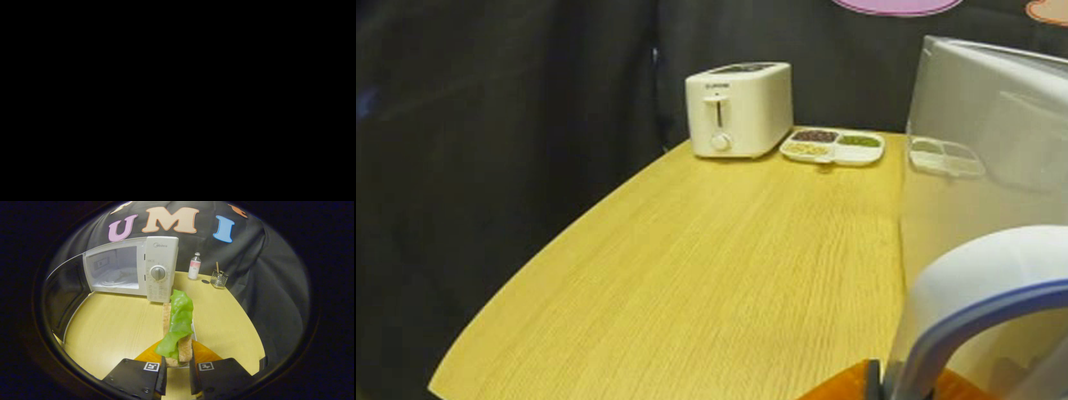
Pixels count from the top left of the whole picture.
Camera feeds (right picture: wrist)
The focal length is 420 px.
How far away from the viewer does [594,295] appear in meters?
0.37

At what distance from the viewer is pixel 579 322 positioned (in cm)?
33.3

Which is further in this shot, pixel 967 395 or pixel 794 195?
pixel 794 195

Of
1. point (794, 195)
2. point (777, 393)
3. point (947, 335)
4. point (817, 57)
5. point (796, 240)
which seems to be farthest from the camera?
point (817, 57)

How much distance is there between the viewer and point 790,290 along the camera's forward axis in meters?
0.34

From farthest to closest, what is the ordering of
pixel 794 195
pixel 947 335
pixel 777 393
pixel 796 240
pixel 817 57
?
pixel 817 57 → pixel 794 195 → pixel 796 240 → pixel 777 393 → pixel 947 335

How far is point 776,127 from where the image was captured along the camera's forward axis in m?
0.68

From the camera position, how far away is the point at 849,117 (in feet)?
2.41

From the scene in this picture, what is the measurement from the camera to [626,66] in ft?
2.60

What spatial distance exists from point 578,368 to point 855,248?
29.2 cm

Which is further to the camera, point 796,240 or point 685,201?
point 685,201

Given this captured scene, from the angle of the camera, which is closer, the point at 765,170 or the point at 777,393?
the point at 777,393

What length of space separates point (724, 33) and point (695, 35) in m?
0.06

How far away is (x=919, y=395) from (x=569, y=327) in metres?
0.30

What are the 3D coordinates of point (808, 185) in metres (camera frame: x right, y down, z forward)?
(0.129, -0.022, 0.542)

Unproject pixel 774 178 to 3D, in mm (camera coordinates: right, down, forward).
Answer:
(89, -35, 578)

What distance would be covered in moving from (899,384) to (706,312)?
0.25 metres

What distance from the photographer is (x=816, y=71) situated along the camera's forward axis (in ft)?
2.32

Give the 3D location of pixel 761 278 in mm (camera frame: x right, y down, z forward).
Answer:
(42, 80, 364)

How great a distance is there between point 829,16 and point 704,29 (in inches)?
9.51

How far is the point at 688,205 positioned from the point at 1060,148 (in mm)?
452

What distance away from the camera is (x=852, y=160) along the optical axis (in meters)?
0.60

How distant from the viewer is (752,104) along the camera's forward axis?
0.59 m
